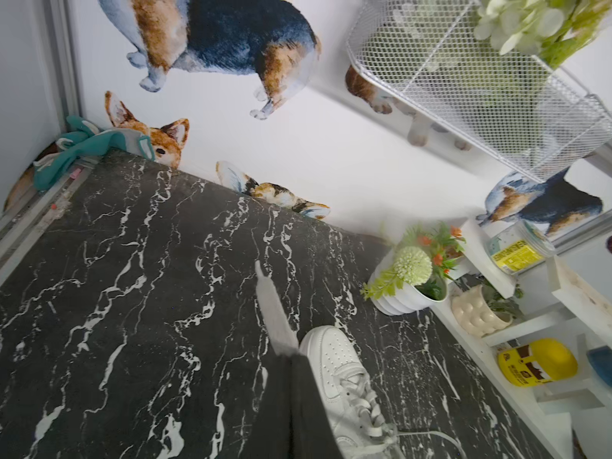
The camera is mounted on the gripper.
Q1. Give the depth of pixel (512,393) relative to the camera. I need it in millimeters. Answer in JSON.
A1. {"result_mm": 602}

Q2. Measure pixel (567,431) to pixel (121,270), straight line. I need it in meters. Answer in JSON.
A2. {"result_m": 0.964}

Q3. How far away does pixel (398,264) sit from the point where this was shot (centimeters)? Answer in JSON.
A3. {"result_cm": 46.4}

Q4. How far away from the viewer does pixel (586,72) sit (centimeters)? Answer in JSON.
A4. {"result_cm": 42.7}

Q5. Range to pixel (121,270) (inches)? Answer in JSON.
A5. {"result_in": 14.4}

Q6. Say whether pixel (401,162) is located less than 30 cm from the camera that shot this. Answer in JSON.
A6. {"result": false}

